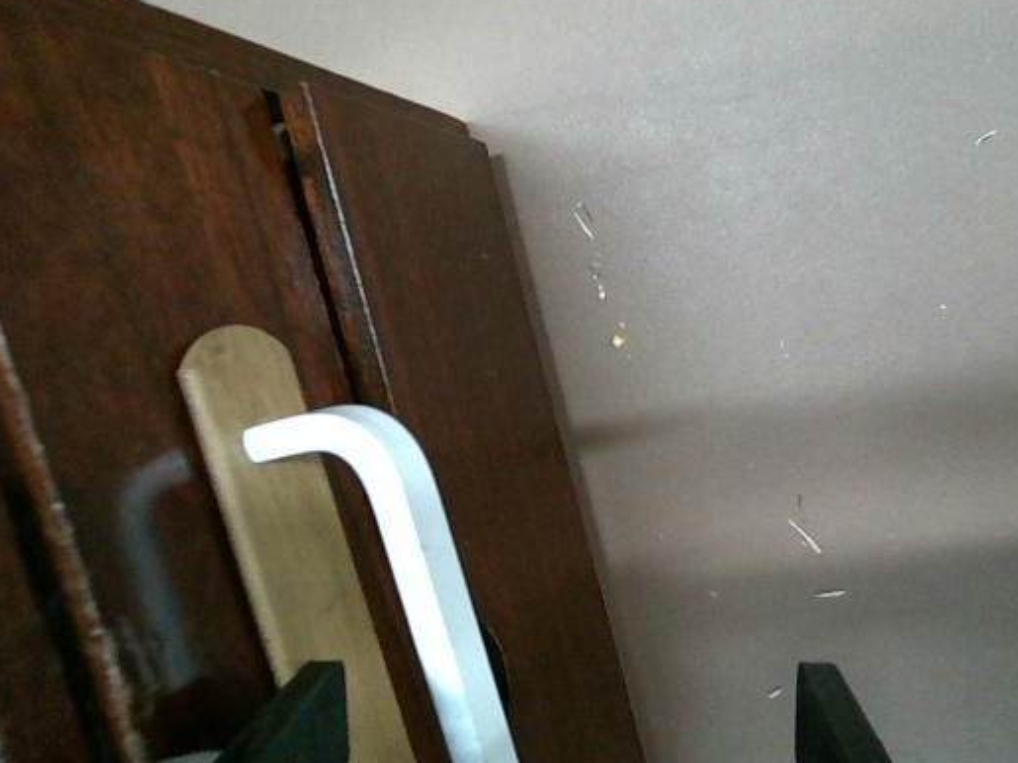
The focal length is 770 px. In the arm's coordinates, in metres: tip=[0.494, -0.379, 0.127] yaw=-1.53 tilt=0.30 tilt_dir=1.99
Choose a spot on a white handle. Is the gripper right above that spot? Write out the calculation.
White handle: at (366, 437)
Spot straight below the gripper: (691, 488)
Gap right in the picture ≈ -0.033 m
Gap up in the picture ≈ 0.057 m
Picture right, in the arm's axes = (cos(yaw), sin(yaw)) = (cos(-1.53), sin(-1.53)) = (0.041, -0.999)
Picture up, in the arm's axes = (-sin(yaw), cos(yaw)) = (0.999, 0.041)
Move = gap right · picture right + gap up · picture up = -0.033 · (0.041, -0.999) + 0.057 · (0.999, 0.041) = (0.056, 0.035) m
Target = tip + move = (0.494, -0.379) + (0.056, 0.035) = (0.550, -0.344) m
Distance to move = √(0.056² + 0.035²) = 0.066 m
Lined up (within 0.02 m)? 0.066 ≥ 0.02, so no
